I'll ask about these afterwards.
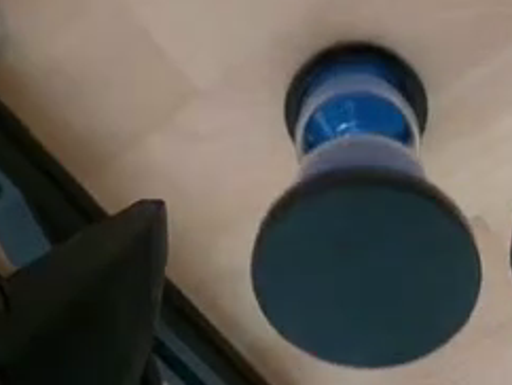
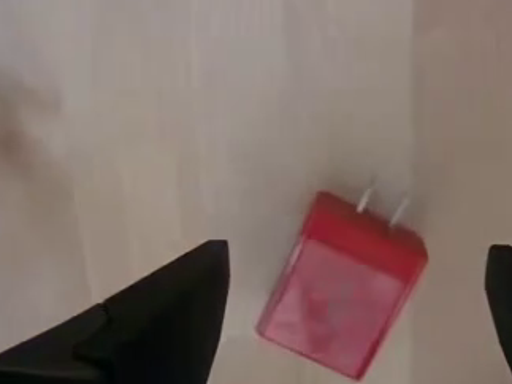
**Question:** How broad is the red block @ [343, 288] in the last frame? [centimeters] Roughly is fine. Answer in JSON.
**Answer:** {"result_cm": 4}

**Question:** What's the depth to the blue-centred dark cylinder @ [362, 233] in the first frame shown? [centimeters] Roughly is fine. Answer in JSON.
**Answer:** {"result_cm": 13}

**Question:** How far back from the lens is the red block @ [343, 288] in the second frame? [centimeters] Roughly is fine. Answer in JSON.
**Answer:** {"result_cm": 19}

